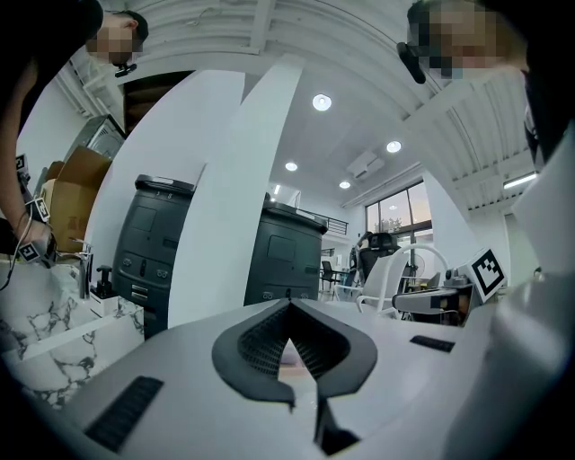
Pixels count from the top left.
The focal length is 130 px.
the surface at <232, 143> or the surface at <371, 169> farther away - The surface at <371, 169>
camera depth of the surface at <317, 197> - 23.8 ft
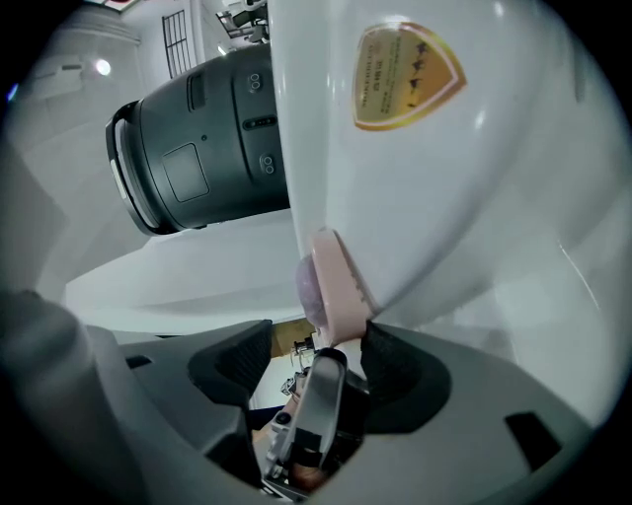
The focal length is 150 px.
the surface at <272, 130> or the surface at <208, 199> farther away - The surface at <208, 199>
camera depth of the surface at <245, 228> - 1.3 ft
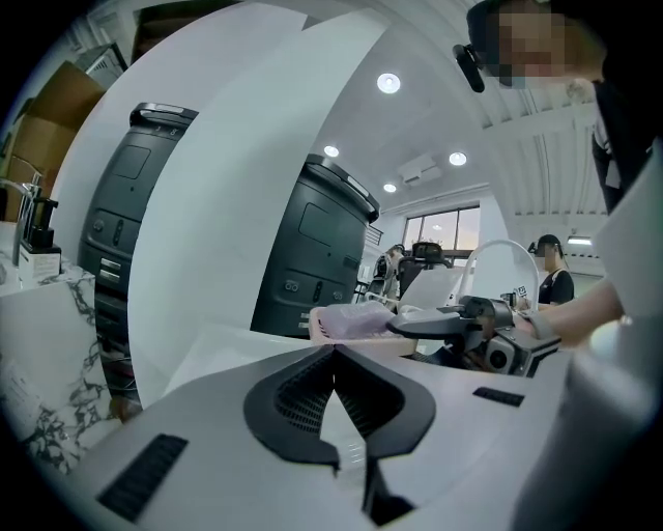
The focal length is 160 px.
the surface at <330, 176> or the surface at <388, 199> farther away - The surface at <388, 199>
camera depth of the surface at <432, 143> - 11.8 ft
